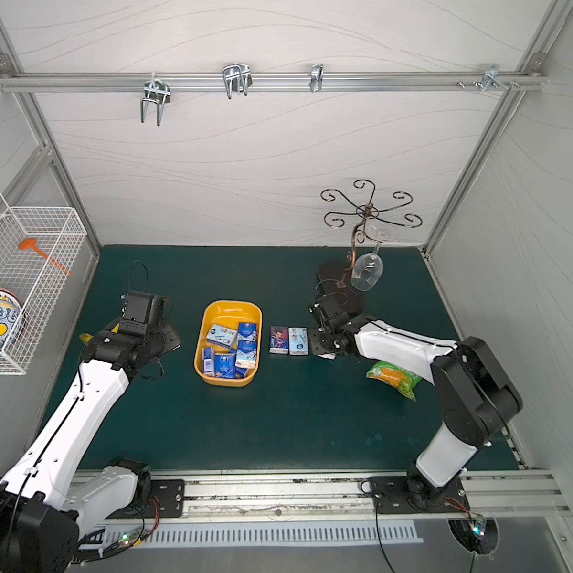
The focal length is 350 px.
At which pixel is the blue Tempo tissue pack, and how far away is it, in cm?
(224, 364), 89.4 cm
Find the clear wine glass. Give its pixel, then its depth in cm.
(367, 271), 90.7 cm
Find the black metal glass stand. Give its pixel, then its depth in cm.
(334, 278), 111.5 cm
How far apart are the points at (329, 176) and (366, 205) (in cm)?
24.8
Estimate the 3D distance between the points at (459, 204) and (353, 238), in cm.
40.6
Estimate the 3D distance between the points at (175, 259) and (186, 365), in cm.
44.4
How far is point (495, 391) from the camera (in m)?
0.50
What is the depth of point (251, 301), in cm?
102.2
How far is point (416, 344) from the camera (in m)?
0.56
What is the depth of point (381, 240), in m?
0.79
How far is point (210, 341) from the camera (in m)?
0.98
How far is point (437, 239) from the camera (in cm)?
120.7
